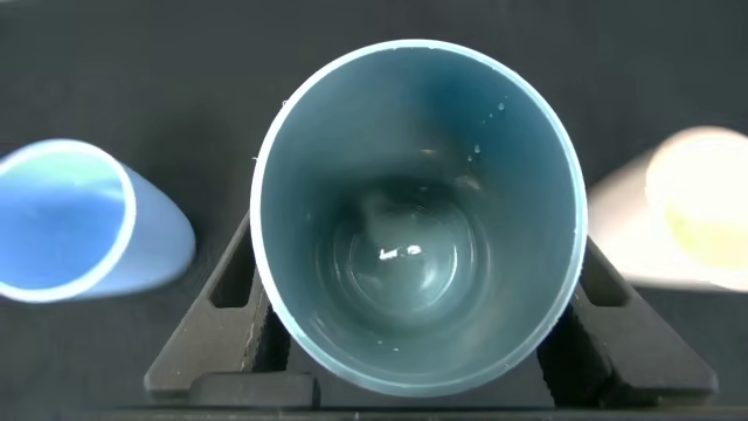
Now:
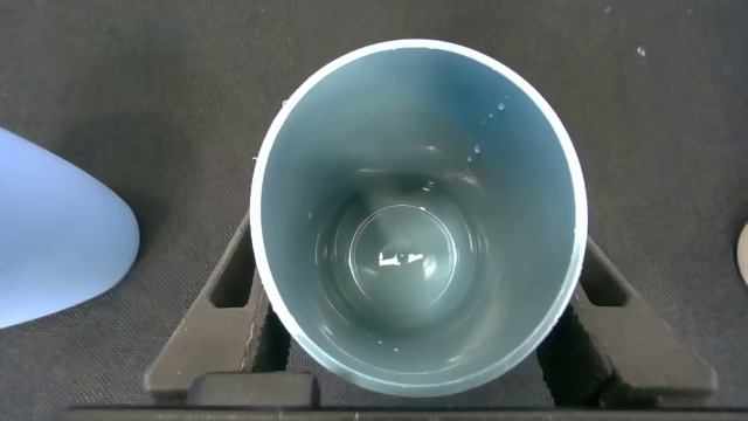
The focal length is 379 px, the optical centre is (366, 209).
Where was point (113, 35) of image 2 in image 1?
[171, 111]
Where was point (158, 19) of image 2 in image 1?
[201, 100]
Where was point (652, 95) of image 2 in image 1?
hidden
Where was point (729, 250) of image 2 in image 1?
hidden
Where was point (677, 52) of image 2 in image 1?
hidden
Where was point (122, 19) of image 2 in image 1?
[176, 100]
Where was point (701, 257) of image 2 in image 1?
hidden
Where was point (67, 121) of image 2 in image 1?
[141, 169]
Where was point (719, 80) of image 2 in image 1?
hidden
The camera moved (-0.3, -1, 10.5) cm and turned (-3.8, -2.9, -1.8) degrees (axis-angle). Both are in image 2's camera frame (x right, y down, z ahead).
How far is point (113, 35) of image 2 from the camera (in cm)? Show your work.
Match in image 1: (171, 111)
Lens distortion: small
Without the rotation = (171, 111) rotated by (3.8, 2.9, 1.8) degrees = (195, 81)
Parallax in x = 195 - 113 = 82 px
Pixels from centre = 195 - 366 = -171 px
Depth = (focal length × move right - pixels from centre × move ahead) / parallax = (379 × (-0.3) - (-171) × 10.5) / 82 = (-113.7 - (-1795.5)) / 82 = 1681.8 / 82 = 20.5 cm
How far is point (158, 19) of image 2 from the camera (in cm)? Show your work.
Match in image 1: (201, 100)
Lens distortion: small
Without the rotation = (201, 100) rotated by (3.8, 2.9, 1.8) degrees = (224, 70)
Parallax in x = 224 - 158 = 66 px
Pixels from centre = 224 - 366 = -142 px
Depth = (focal length × move right - pixels from centre × move ahead) / parallax = (379 × (-0.3) - (-142) × 10.5) / 66 = (-113.7 - (-1491)) / 66 = 1377.3 / 66 = 20.9 cm
